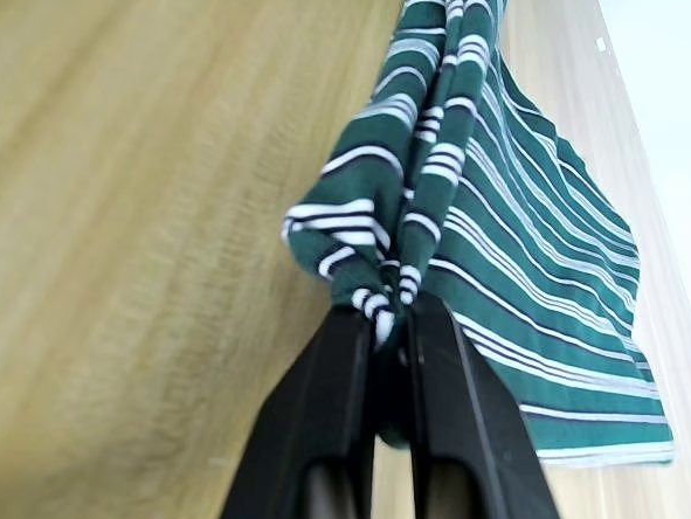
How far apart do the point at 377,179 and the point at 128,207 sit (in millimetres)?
72

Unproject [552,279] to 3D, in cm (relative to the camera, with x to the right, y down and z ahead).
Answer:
(11.8, 1.2, 20.0)

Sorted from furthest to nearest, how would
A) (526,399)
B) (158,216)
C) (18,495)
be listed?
(526,399) → (158,216) → (18,495)

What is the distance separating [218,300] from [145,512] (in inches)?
2.21

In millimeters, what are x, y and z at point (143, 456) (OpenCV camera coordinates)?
(-52, 51, 91)

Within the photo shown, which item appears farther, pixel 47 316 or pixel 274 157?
pixel 274 157

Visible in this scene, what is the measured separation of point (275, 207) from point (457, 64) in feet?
0.334

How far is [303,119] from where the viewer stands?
14.2 cm

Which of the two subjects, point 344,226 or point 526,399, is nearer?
point 344,226

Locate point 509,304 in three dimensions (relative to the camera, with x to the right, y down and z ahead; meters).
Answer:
(0.077, 0.021, 0.165)

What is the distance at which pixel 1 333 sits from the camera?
0.083m

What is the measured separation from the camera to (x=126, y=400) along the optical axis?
0.093 m

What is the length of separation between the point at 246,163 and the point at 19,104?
0.060 m

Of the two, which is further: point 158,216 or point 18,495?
point 158,216

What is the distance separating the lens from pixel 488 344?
15.1 centimetres

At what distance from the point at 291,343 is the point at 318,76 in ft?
0.368

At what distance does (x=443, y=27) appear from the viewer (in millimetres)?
170

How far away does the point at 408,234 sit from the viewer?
0.323 ft

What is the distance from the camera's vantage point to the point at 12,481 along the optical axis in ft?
0.253

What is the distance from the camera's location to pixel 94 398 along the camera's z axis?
89 mm

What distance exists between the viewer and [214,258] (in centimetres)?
11.0

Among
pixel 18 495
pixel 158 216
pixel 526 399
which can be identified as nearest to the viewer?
pixel 18 495

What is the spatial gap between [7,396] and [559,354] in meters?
0.213
